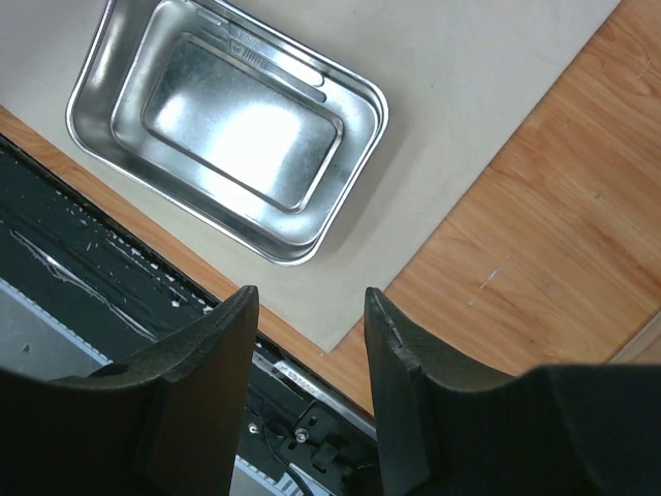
* **left or right from the gripper to the shiny steel tray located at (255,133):** left
